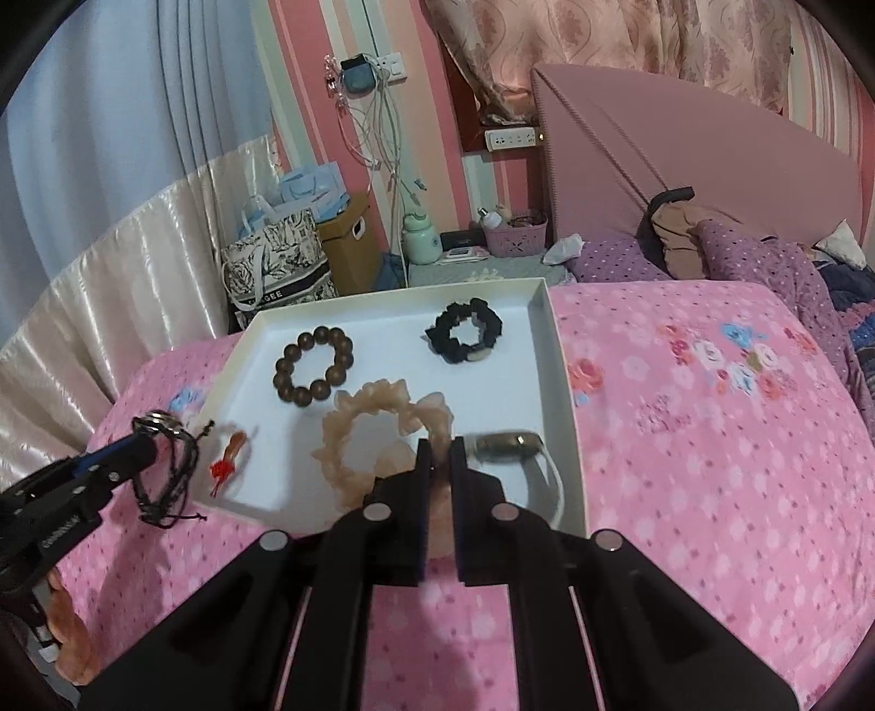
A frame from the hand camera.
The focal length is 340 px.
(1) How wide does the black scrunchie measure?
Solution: About 63 mm, judging by the image.
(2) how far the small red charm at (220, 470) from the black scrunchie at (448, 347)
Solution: Somewhere around 237 mm.
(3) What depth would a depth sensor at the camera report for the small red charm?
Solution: Approximately 245 mm.
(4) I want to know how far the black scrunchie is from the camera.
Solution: 294 mm.
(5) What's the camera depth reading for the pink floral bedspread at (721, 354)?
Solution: Around 228 mm.
